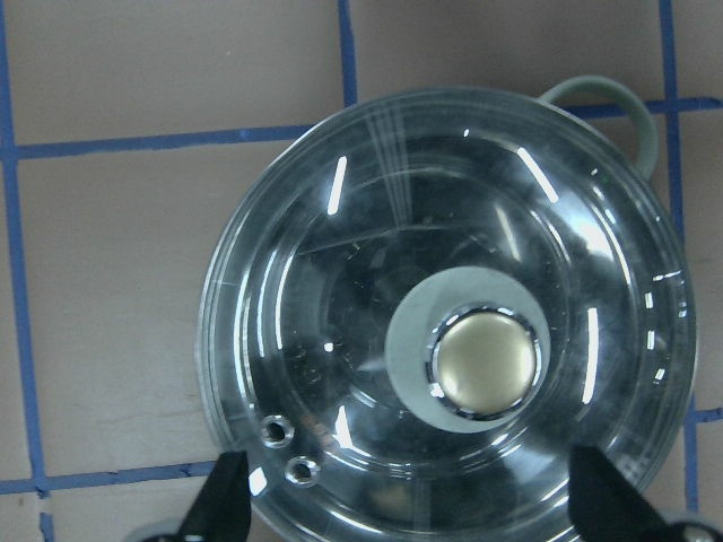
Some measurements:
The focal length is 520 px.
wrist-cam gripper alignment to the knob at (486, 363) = 0.032 meters to the right, 0.021 meters up.
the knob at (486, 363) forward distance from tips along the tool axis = 0.034 meters.
